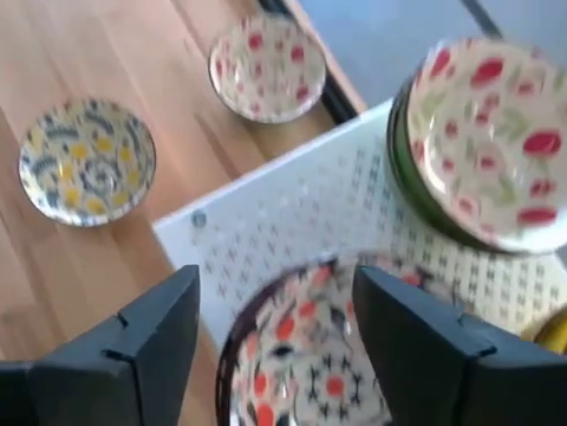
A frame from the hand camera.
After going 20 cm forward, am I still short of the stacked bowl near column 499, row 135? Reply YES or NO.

NO

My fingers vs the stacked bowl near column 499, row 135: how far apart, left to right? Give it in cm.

14.9 cm right, more or less.

